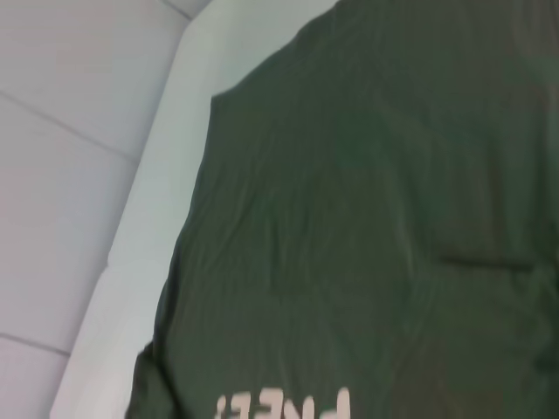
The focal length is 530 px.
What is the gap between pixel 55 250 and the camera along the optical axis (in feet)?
2.96

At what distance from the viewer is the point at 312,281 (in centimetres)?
46.0

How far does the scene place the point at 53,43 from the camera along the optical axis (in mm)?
982

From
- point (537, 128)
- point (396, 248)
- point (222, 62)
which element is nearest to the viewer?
point (537, 128)

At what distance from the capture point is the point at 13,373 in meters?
0.83

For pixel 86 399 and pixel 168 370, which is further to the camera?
pixel 86 399

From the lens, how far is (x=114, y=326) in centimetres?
77.2

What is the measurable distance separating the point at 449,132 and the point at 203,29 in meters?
0.80

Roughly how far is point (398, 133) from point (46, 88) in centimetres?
73.8

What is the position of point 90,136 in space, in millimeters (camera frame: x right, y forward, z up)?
(-359, 985, 139)

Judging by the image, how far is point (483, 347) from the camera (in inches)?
12.21

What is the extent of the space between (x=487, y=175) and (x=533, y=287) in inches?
3.55

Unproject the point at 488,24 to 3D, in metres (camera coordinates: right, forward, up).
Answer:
(0.164, 0.430, 0.151)

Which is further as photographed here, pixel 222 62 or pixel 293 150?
pixel 222 62

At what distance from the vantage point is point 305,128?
0.58 metres

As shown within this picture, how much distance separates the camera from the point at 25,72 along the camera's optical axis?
0.94 metres

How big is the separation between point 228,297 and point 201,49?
2.069ft

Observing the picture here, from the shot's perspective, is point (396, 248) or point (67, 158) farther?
point (67, 158)

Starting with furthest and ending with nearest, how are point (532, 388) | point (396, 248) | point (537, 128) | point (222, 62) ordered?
point (222, 62) → point (396, 248) → point (537, 128) → point (532, 388)

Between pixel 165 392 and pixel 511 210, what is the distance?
0.39m

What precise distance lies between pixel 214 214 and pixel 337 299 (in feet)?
0.94

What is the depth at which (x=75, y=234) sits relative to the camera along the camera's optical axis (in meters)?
0.93

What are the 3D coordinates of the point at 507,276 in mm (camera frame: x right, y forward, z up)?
(133, 318, -39)
